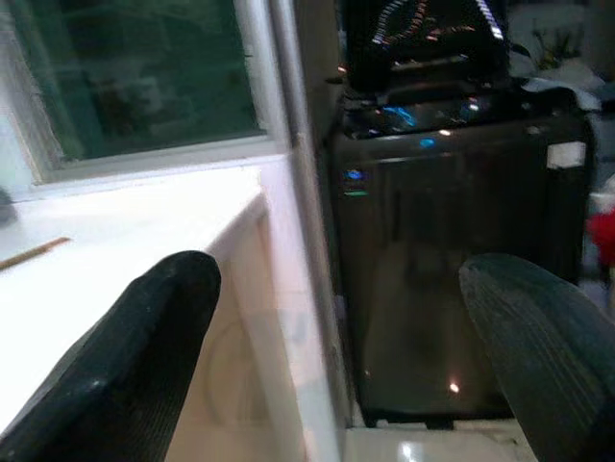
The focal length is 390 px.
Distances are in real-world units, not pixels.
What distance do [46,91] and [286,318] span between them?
0.655 metres

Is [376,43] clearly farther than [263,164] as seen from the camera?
Yes

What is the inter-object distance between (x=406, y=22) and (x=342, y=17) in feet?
0.467

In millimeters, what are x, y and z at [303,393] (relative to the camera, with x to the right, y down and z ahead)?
(-17, 371, 893)

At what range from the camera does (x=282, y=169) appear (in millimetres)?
688

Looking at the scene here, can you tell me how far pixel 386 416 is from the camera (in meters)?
1.065

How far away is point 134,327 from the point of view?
6.5 cm

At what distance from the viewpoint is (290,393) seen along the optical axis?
85.7 centimetres

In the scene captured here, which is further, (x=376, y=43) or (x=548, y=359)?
(x=376, y=43)

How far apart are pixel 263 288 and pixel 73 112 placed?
1.730 ft

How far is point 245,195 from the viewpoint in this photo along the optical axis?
66.2cm

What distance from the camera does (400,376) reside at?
1.021 metres

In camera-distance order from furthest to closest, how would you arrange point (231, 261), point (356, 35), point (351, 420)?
point (351, 420)
point (356, 35)
point (231, 261)

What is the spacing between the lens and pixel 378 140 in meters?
0.812

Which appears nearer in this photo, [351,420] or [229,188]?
[229,188]

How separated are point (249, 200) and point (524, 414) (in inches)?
23.51

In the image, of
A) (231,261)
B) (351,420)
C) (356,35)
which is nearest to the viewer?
(231,261)

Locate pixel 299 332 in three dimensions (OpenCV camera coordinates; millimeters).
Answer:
(-24, 215, 826)

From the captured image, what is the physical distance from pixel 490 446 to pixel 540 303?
42.89 inches

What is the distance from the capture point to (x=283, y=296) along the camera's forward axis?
794 mm

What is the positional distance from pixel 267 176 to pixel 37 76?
499 mm

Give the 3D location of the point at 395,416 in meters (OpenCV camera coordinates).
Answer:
(0.231, 0.505, 1.062)

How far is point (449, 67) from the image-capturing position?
88.5 centimetres
